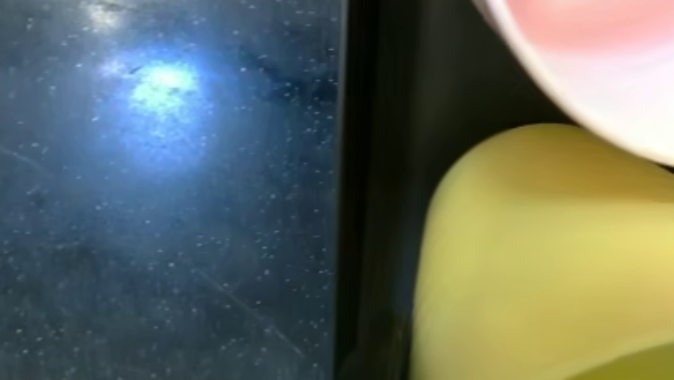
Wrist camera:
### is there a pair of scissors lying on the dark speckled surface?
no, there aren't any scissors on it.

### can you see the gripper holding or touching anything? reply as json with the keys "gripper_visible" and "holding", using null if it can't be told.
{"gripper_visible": null, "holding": null}

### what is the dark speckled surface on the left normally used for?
it looks like a countertop, which is normally used for preparing food or setting things down.

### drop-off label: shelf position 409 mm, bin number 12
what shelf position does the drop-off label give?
the label gives a shelf position of 409 mm.

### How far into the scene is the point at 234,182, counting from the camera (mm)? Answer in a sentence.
From the look of it, the point at 234,182 is 152 mm from the camera.

